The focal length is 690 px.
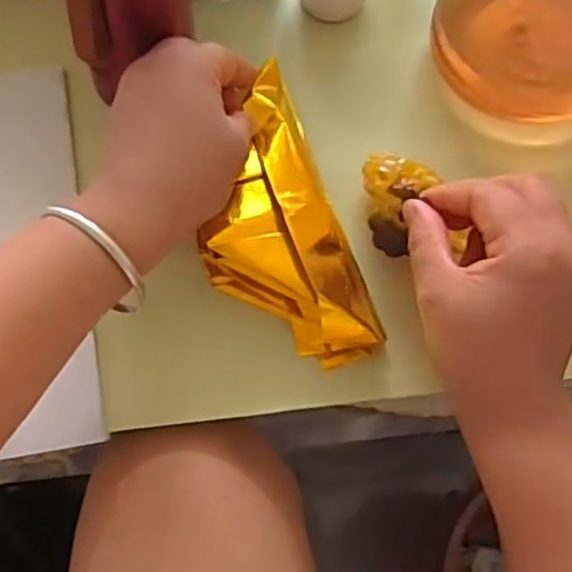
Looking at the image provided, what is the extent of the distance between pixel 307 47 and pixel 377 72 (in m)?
0.051

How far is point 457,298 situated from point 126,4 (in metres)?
0.225

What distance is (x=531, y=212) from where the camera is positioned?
328mm

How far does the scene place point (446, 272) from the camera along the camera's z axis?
33.4cm

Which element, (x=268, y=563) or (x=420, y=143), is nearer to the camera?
(x=268, y=563)

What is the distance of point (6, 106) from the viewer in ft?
1.404

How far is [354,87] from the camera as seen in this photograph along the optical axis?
471 millimetres

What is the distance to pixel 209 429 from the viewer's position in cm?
39.4

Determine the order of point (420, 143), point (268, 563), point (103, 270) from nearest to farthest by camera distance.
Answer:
point (103, 270), point (268, 563), point (420, 143)

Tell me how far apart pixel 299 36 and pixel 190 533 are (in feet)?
1.081

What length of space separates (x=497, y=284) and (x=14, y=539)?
51.8 cm

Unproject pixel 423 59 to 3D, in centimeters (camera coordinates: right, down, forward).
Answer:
(9.0, -15.2, 47.8)

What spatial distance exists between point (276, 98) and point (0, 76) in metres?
0.180

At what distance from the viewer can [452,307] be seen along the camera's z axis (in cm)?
32.9

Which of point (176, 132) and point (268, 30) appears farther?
point (268, 30)

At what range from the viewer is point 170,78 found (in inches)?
12.77

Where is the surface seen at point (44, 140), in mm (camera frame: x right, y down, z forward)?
(-153, -91, 423)

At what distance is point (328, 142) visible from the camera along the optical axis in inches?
17.87

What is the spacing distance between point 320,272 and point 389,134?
0.134m

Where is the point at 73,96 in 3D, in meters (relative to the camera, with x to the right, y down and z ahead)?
(-0.139, -0.122, 0.436)

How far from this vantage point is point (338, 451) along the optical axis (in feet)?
2.736

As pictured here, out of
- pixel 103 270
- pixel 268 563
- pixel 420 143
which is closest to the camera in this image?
pixel 103 270
